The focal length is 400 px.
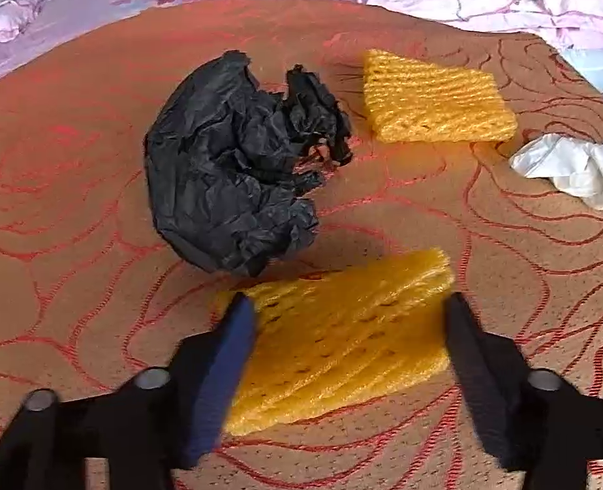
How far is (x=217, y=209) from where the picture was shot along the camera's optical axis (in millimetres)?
129

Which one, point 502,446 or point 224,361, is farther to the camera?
point 224,361

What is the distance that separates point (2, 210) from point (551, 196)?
10.98 inches

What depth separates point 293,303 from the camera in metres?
0.120

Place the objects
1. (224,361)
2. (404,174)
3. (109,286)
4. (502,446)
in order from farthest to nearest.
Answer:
(404,174) > (109,286) > (224,361) > (502,446)

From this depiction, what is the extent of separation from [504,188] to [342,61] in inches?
5.31

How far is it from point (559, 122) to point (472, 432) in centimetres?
19.8

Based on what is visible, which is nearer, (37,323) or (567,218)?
(37,323)

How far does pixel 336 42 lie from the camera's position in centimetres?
25.8

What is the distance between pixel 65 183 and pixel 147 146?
0.072 m

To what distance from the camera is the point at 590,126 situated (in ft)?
0.670

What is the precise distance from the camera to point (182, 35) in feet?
0.922

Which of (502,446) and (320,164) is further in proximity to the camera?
(320,164)

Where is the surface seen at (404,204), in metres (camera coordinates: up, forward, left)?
(0.017, 0.166, -0.044)

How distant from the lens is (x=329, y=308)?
4.65 inches

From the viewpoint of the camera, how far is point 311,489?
104mm

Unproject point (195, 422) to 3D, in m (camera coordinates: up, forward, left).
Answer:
(-0.036, 0.074, 0.022)

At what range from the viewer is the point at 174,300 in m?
0.141

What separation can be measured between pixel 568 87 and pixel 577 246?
0.526ft

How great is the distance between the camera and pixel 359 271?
0.126 m

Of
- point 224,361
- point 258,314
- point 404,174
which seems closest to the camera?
point 224,361

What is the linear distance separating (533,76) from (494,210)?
0.501 ft

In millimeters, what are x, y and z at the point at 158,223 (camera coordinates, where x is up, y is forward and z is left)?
(7, 137, 51)
